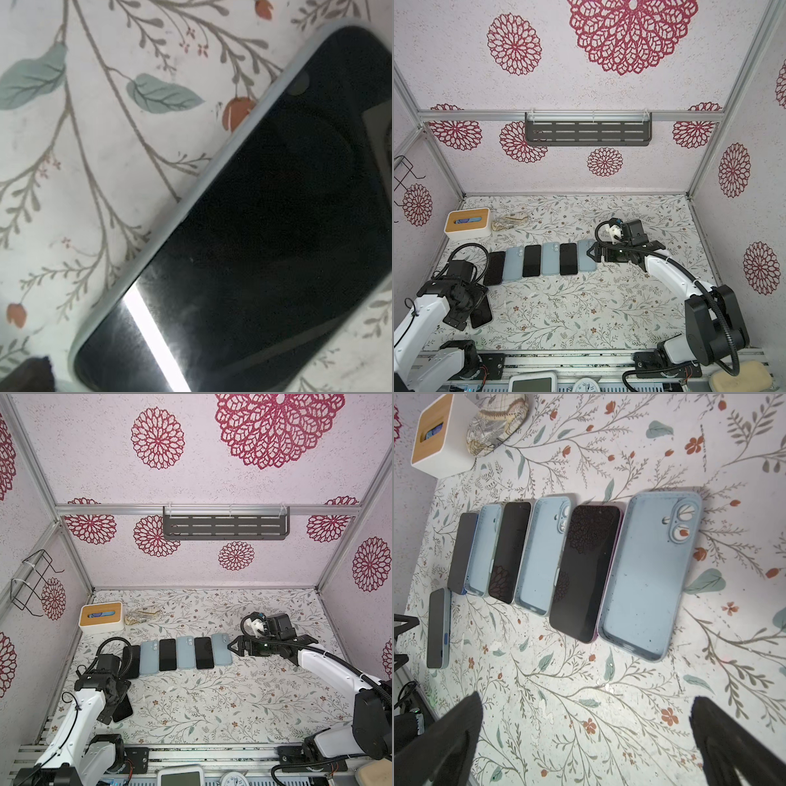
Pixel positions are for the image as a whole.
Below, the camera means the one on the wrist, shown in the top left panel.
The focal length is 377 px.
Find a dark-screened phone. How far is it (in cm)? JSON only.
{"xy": [275, 238], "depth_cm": 12.8}
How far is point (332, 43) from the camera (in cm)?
11.6
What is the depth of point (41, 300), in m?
0.133
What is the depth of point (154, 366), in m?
0.133
